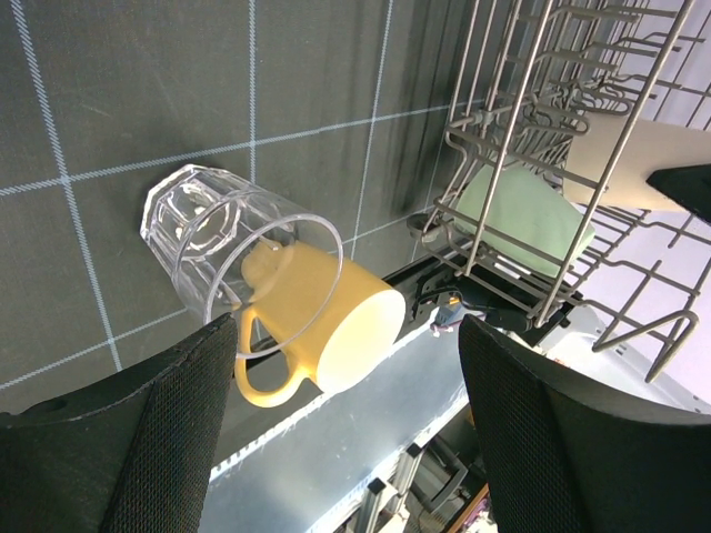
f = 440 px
[request] What lateral offset do the fingertips have to make up to be aligned with the yellow mug?
[reply] 0.2 centimeters right
[request] Project the fingertip-to-yellow mug vector onto the approach axis: how long is it?
[A] 8.6 centimeters
[B] 5.9 centimeters
[reply] [B] 5.9 centimeters
